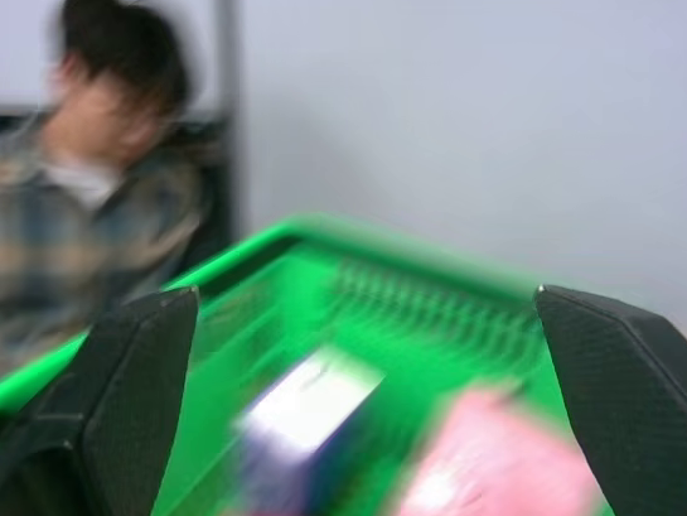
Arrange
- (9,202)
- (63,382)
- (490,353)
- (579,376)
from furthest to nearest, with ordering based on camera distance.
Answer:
1. (9,202)
2. (490,353)
3. (579,376)
4. (63,382)

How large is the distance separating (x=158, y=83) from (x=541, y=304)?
766 mm

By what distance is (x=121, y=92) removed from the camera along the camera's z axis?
728 mm

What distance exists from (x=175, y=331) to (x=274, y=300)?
0.33 m

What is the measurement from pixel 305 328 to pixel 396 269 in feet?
0.32

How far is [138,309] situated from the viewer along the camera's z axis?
0.263 feet

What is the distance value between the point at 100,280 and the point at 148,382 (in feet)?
2.66

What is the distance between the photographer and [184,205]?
88.4cm

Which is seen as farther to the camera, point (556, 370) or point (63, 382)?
point (556, 370)

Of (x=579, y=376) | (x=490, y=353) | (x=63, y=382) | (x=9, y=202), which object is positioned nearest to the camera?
(x=63, y=382)

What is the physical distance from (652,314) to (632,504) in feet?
0.09

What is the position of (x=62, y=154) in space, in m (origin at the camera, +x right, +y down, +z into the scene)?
(-0.437, -0.161, 0.756)

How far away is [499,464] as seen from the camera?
0.806 feet

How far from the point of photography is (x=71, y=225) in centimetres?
76.4

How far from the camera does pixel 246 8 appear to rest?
914 mm

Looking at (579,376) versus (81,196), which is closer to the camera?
(579,376)

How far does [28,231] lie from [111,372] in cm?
81.4

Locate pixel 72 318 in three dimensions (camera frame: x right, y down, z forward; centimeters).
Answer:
(-44.1, 9.9, 78.5)

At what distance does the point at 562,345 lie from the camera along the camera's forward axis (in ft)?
0.32

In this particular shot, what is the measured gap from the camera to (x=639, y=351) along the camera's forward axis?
7.2cm

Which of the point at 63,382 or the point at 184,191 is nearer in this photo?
the point at 63,382

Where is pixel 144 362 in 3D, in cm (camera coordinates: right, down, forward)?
(-3.0, 1.6, 7.2)

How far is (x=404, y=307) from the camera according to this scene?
379mm
